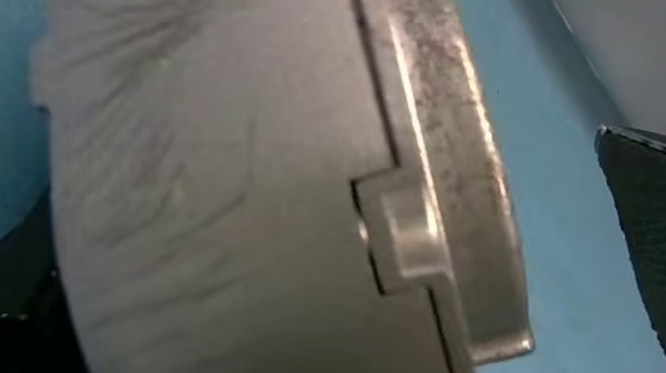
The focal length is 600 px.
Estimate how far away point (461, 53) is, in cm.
6.6
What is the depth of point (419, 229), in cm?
5.7
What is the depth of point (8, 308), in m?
0.06
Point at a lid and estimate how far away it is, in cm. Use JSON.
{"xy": [439, 128], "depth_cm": 6.4}
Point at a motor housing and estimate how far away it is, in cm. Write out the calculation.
Location: (234, 140)
Edges: (53, 216), (482, 101)
Span in the image = sqrt((482 - 53)**2 + (216 - 101)**2) = 444 px
Real span ~ 4.5 cm
Depth = focal length * real span / span in the image = 600 * 4.5 / 444 = 6.1 cm
